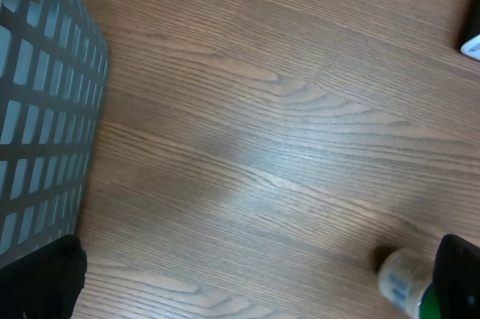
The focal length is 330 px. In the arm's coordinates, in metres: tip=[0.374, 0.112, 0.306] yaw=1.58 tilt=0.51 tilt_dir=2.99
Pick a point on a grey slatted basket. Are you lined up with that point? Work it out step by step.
Grey slatted basket: at (16, 55)
Going straight down, the gripper lands at: (220, 178)
Gap right in the image ~ -0.114 m
Gap up in the image ~ 0.081 m
Image right, in the arm's axes = (cos(yaw), sin(yaw)) = (cos(1.58), sin(1.58)) = (-0.009, 1.000)
Image up, in the arm's axes = (-sin(yaw), cos(yaw)) = (-1.000, -0.009)
Move = gap right * image right + gap up * image up = -0.114 * (-0.009, 1.000) + 0.081 * (-1.000, -0.009) = (-0.080, -0.115) m
New position = tip + move = (0.374, 0.112) + (-0.080, -0.115) = (0.294, -0.003) m
Length of the move = sqrt((-0.080)**2 + (-0.115)**2) = 0.140 m
Lined up (within 0.02 m)? 0.140 >= 0.02, so no
